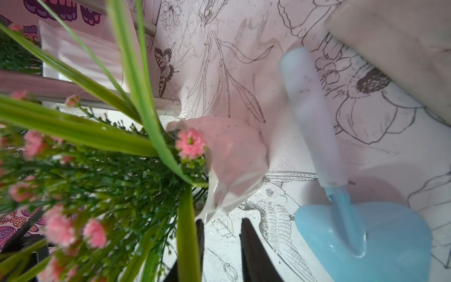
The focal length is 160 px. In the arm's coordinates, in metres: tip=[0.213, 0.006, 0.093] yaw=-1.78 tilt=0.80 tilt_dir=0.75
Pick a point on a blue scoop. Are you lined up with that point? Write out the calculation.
Blue scoop: pixel (368, 241)
Spot straight below the gripper: (277, 189)
Error right in the picture ≈ 0.067 m
Error up in the picture ≈ -0.009 m
Picture right, in the arm's axes = (cos(yaw), sin(yaw)) = (cos(-1.78), sin(-1.78)) = (-0.208, -0.978)
Picture up, in the arm's axes = (-sin(yaw), cos(yaw)) = (0.978, -0.208)
Move = error right · picture right + error up · picture up = 0.067 · (-0.208, -0.978) + (-0.009) · (0.978, -0.208) = (-0.023, -0.064) m
New position = tip + move = (0.213, 0.006) + (-0.023, -0.064) = (0.190, -0.058) m
Length of the move = √((-0.023)² + (-0.064)²) = 0.068 m
Lined up (within 0.02 m)? 0.068 ≥ 0.02, so no
